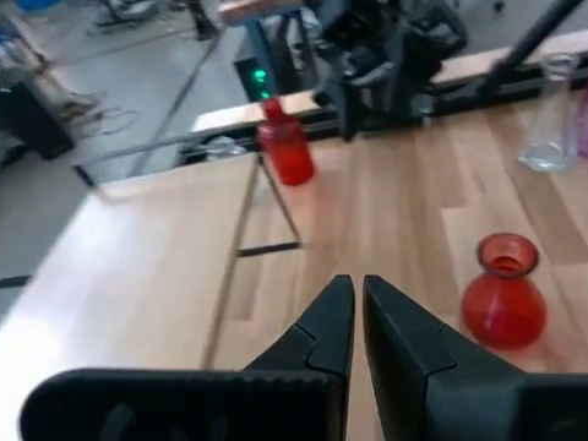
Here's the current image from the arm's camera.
Pixel (x=493, y=337) appears at a camera distance of 0.3 m.
Seen from the camera, pixel (x=161, y=43) lies at a depth of 4.6 m.
Seen from the camera, pixel (x=216, y=255) lies at a depth of 0.3 m.
From where the picture was taken, pixel (x=393, y=178) is about 0.5 m away.
The range from the camera to pixel (x=126, y=90) is 3.8 m.
